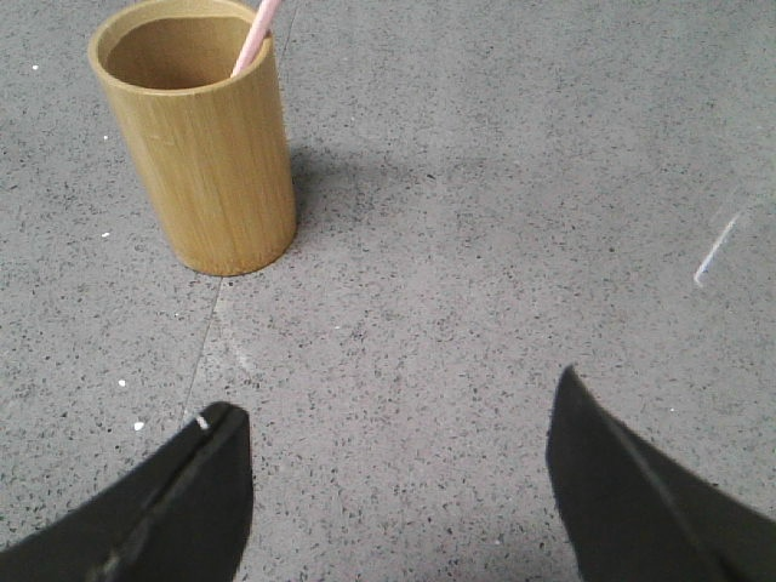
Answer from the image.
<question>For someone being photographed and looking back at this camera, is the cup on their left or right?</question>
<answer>right</answer>
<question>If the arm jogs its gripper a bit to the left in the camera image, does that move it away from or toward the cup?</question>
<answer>toward</answer>
